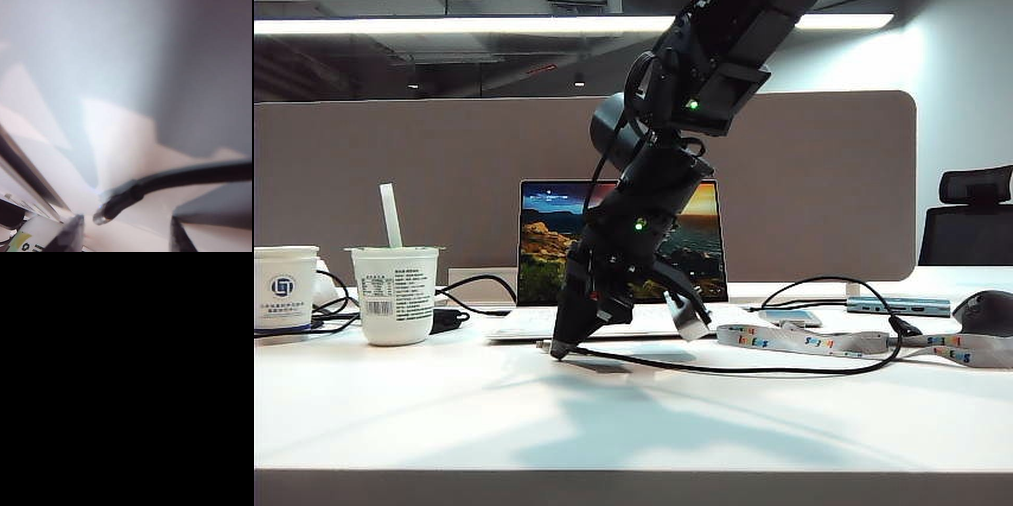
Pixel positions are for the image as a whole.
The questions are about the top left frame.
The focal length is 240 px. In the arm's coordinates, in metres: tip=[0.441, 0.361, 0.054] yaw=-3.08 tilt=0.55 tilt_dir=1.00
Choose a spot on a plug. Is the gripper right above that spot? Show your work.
Plug: pixel (102, 214)
Going straight down, the gripper lands at: (127, 215)
Gap right in the picture ≈ -0.011 m
Gap up in the picture ≈ -0.003 m
Picture right, in the arm's axes = (cos(yaw), sin(yaw)) = (cos(-3.08), sin(-3.08)) = (-0.998, -0.062)
Picture up, in the arm's axes = (-sin(yaw), cos(yaw)) = (0.062, -0.998)
Move = gap right * picture right + gap up * picture up = -0.011 * (-0.998, -0.062) + (-0.003) * (0.062, -0.998) = (0.011, 0.004) m
New position = tip + move = (0.441, 0.361) + (0.011, 0.004) = (0.452, 0.365) m
Distance to move = sqrt(0.011^2 + 0.004^2) = 0.012 m
Lined up (within 0.02 m)? 0.012 < 0.02, so yes
